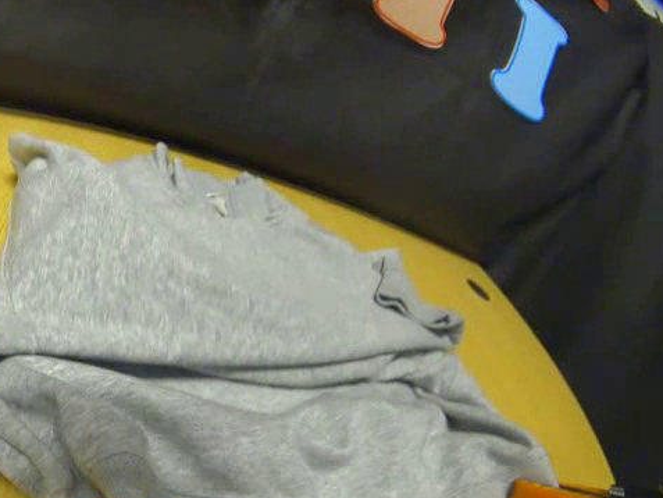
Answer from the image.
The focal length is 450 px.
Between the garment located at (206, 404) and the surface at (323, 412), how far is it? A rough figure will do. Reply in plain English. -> The segment joining the surface at (323, 412) and the garment located at (206, 404) has a length of 78 millimeters.
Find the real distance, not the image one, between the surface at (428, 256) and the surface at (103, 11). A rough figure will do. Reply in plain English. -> Measured point to point, the surface at (428, 256) and the surface at (103, 11) are 581 millimeters apart.
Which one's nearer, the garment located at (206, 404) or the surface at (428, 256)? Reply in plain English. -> Comparing how far the garment located at (206, 404) and the surface at (428, 256) are from the camera, the nearer is the garment located at (206, 404).
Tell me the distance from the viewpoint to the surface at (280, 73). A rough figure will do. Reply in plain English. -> The surface at (280, 73) appears at a camera distance of 522 millimeters.
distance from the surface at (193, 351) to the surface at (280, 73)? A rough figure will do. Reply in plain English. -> The vector from the surface at (193, 351) to the surface at (280, 73) has a length of 441 millimeters.
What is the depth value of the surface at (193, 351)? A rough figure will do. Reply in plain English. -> The z-distance from the camera to the surface at (193, 351) is 205 millimeters.
